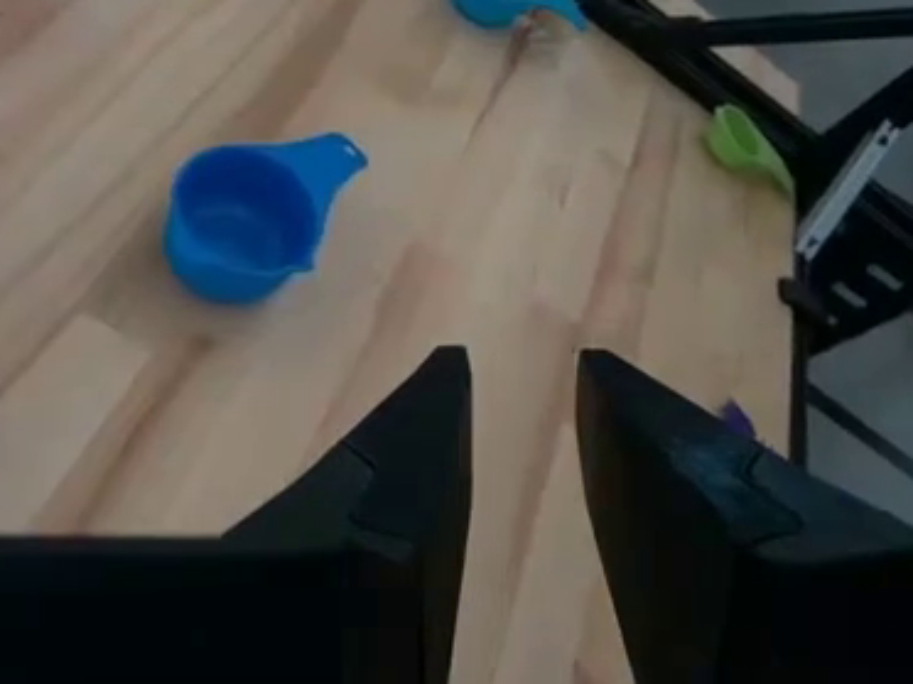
**Ignoring left-right and up-down, how far ahead of the fingers along the approach axis is the blue cup at (256, 192) in mm? Digits only.**
337

**Which way, and how far, should the hand shift sideways to be centered on the blue cup at (256, 192) in mm? Digits only. Positive means right.**
-127

